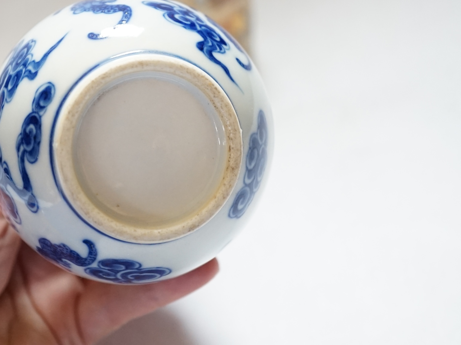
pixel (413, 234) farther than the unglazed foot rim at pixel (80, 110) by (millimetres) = 165
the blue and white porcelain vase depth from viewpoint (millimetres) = 408
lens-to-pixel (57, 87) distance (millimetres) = 406
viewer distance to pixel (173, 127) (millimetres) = 410
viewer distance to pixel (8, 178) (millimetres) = 422
